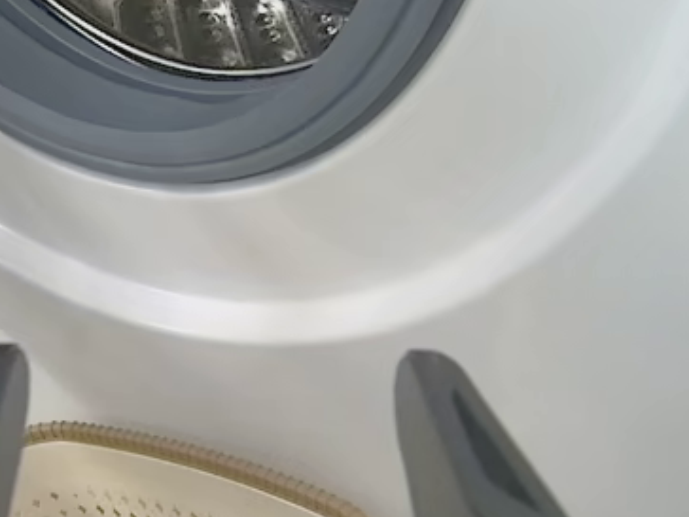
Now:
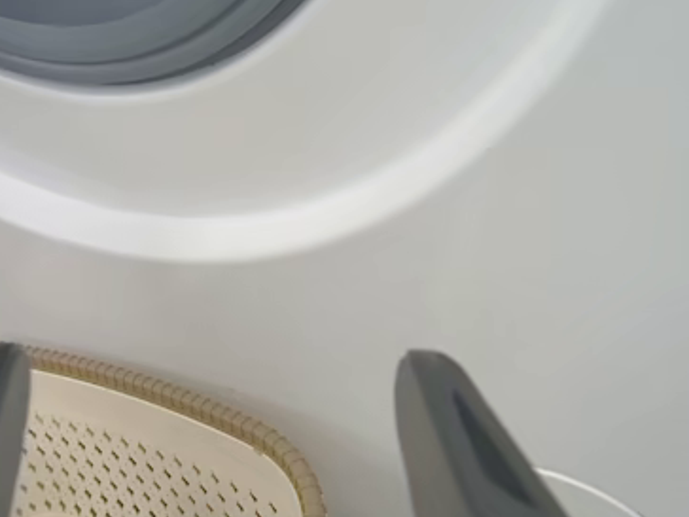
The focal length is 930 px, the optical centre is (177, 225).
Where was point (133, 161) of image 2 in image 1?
[209, 250]
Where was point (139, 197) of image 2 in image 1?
[213, 283]
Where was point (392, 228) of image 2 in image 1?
[466, 310]
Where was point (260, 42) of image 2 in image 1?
[338, 143]
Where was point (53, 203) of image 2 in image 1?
[129, 290]
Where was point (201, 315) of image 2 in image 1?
[274, 393]
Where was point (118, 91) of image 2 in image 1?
[198, 187]
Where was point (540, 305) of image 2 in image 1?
[606, 379]
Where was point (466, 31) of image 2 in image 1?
[535, 134]
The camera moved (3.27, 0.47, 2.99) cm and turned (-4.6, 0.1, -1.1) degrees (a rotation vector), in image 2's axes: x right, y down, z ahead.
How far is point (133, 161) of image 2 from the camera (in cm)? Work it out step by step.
Match in image 1: (209, 250)
Lens distortion: small
Corrected for the turn = (209, 250) rotated by (4.6, -0.1, 1.1) degrees = (208, 176)
Parallax in x = 208 - 133 = 75 px
Pixels from centre = 208 - 177 = 31 px
Depth = (focal length * move right - pixels from centre * move ahead) / parallax = (930 * 3.27 - 31 * 2.99) / 75 = (3041.1 - 92.69) / 75 = 2948.41 / 75 = 39.3 cm
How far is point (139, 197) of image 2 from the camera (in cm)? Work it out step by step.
Match in image 1: (213, 283)
Lens distortion: small
Corrected for the turn = (213, 283) rotated by (4.6, -0.1, 1.1) degrees = (211, 209)
Parallax in x = 211 - 139 = 72 px
Pixels from centre = 211 - 177 = 34 px
Depth = (focal length * move right - pixels from centre * move ahead) / parallax = (930 * 3.27 - 34 * 2.99) / 72 = (3041.1 - 101.66) / 72 = 2939.44 / 72 = 40.8 cm
